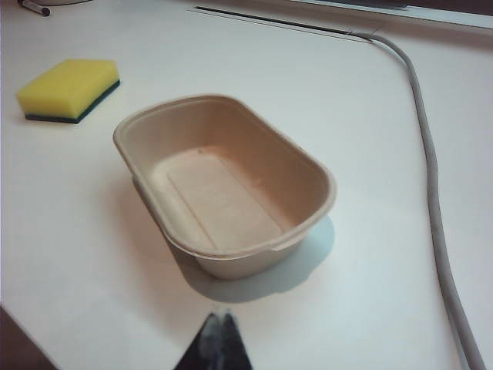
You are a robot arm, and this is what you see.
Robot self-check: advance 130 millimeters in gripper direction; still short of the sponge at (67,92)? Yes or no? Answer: Yes
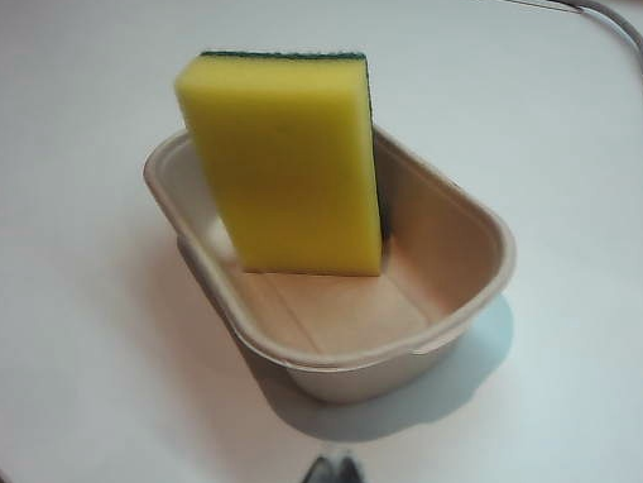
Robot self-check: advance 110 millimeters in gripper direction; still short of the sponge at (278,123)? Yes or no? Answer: Yes
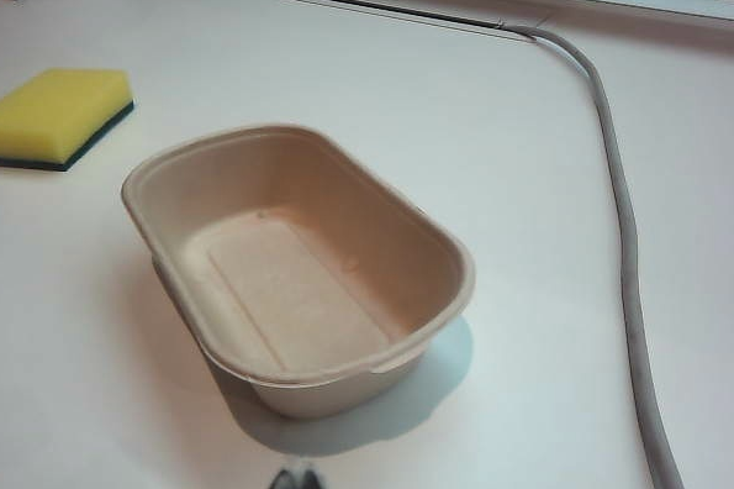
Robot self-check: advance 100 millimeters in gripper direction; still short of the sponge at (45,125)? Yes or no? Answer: Yes
